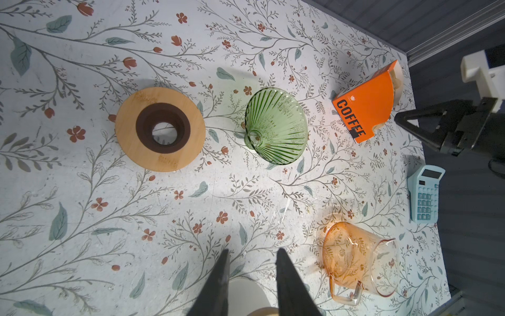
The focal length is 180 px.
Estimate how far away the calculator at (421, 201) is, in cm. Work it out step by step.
Physical span ~ 14.5 cm
Opposite edges: (418, 222), (427, 165)
Span in the image = sqrt((427 - 418)**2 + (222 - 165)**2) = 58 px
Distance = focal length * physical span / span in the image = 180 * 14.5 / 58 = 45.0 cm
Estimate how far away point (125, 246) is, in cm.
20.6
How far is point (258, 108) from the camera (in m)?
0.240
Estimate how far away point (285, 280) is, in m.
0.072
